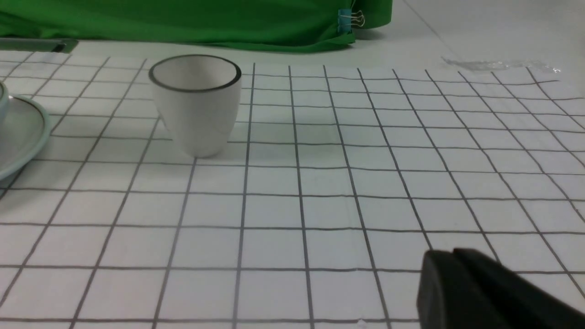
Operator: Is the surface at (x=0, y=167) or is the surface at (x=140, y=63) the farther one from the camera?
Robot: The surface at (x=140, y=63)
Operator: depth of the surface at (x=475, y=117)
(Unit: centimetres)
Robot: 49.9 centimeters
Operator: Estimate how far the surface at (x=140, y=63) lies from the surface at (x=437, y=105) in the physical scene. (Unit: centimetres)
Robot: 38.6 centimeters
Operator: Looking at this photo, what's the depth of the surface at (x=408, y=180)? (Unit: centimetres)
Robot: 39.0 centimeters
